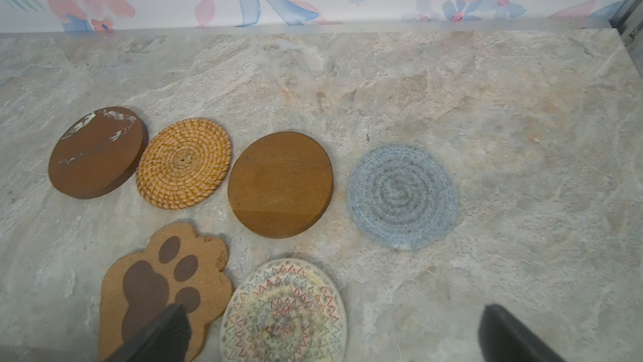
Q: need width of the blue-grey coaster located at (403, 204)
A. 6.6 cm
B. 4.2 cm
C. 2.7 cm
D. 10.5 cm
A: D.
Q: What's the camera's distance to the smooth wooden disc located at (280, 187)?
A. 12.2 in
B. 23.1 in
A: A.
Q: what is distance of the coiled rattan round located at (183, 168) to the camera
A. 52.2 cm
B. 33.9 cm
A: B.
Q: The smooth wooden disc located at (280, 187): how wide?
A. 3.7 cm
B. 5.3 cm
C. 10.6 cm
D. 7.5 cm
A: C.
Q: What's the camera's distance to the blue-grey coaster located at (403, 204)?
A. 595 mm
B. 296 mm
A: B.
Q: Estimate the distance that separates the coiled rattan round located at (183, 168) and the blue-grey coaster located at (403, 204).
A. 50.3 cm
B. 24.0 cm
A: B.
